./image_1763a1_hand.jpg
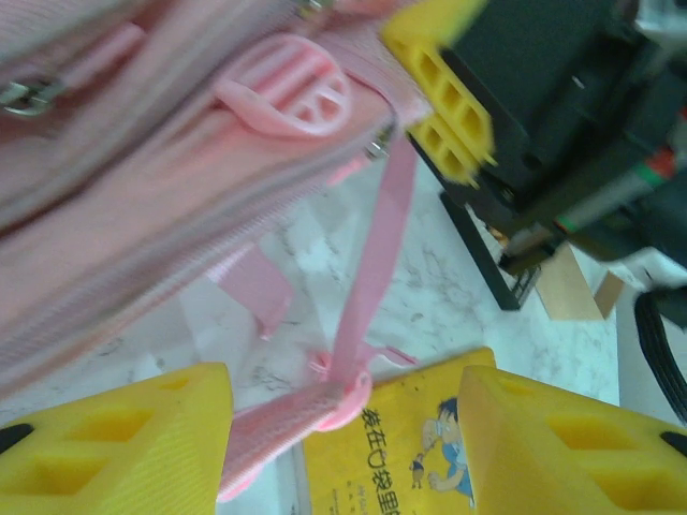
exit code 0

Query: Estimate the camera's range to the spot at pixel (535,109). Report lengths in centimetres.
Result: 11.8
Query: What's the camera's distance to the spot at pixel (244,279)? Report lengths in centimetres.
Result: 25.9
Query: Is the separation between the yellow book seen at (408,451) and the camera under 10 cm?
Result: No.
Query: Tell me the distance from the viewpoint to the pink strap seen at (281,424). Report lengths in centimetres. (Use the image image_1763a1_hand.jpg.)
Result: 18.8
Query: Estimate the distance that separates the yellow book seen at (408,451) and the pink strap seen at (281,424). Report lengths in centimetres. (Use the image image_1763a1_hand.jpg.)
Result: 16.0
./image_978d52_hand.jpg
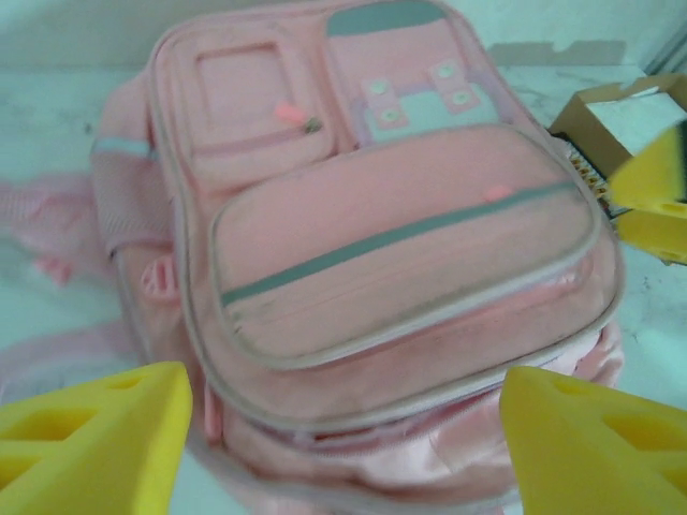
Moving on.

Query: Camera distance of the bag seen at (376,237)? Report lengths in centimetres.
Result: 24.9
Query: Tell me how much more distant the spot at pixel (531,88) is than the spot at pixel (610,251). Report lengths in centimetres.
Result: 31.2
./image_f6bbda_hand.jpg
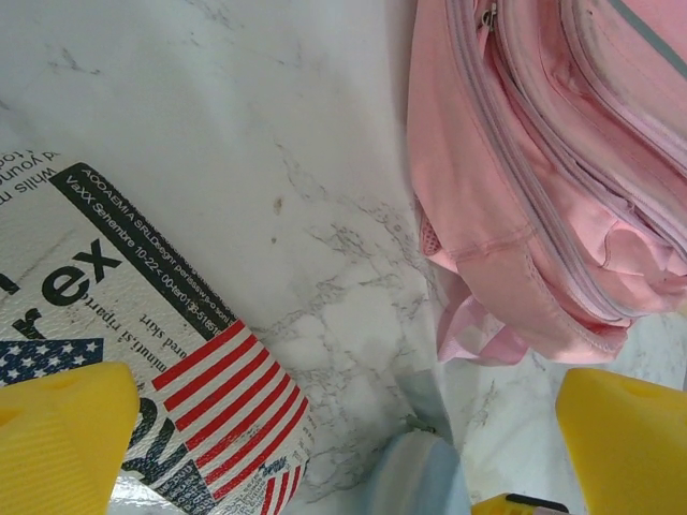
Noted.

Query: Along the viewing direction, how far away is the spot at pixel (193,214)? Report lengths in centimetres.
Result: 17.0
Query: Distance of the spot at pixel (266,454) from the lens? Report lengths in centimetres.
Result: 15.7
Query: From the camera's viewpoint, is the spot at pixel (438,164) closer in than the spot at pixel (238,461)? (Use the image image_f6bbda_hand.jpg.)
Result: No.
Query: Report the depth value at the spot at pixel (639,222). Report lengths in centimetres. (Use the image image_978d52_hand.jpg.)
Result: 24.8
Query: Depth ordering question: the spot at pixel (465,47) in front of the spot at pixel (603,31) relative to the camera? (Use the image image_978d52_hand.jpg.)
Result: Yes.
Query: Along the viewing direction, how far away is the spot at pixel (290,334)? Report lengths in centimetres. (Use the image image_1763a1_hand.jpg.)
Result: 27.5
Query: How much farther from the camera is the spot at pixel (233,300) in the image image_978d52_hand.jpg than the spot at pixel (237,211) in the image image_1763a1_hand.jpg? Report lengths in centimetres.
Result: 11.2
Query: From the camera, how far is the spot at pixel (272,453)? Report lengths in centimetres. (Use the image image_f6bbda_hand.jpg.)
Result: 15.9
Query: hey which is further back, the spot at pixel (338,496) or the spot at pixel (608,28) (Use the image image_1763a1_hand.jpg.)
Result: spot at pixel (338,496)
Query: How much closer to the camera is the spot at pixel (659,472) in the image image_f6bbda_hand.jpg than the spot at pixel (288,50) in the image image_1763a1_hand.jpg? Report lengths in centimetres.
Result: 6.3
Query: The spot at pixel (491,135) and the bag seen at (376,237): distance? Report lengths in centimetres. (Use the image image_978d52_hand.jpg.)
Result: 12.2
